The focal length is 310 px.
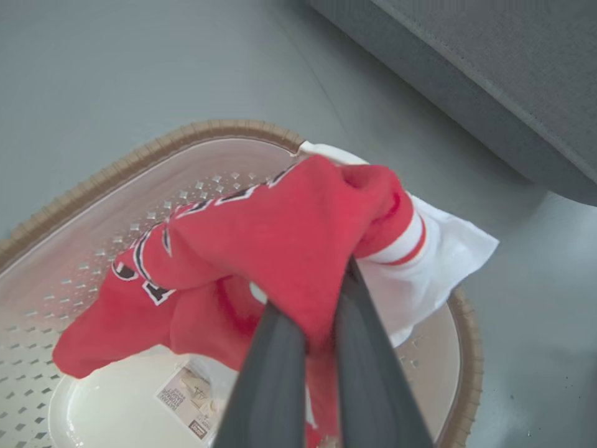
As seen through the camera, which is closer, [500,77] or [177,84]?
[500,77]

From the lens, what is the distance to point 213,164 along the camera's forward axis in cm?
22.1

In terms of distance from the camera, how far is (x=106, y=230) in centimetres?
21.3

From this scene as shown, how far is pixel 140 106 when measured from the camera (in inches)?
14.08

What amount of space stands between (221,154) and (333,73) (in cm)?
27.3

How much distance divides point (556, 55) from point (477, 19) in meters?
0.067

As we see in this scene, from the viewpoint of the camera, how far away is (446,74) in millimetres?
277

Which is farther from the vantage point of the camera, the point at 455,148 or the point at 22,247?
the point at 455,148

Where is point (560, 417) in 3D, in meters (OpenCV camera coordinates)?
(0.294, 0.220, 0.307)

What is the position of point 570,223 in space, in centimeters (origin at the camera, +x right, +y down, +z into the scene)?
(37.9, -0.1, 37.9)

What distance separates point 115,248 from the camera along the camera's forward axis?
23.0 cm

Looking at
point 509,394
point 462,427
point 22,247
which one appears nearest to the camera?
point 462,427

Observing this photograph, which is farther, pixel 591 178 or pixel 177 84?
pixel 177 84

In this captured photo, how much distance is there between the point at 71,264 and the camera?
0.210m

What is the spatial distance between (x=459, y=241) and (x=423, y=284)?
2.0 centimetres

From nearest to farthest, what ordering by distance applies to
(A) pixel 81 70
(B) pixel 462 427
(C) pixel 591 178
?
(B) pixel 462 427 < (C) pixel 591 178 < (A) pixel 81 70

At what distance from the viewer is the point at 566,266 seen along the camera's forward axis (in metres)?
0.359

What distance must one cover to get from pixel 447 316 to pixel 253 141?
0.156 metres

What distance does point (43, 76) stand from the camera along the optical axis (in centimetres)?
35.3

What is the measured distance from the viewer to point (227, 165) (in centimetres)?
22.3

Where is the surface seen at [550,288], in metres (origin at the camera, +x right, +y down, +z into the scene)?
(0.317, 0.082, 0.348)

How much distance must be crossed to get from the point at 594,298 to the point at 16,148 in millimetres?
701

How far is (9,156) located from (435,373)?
433 mm
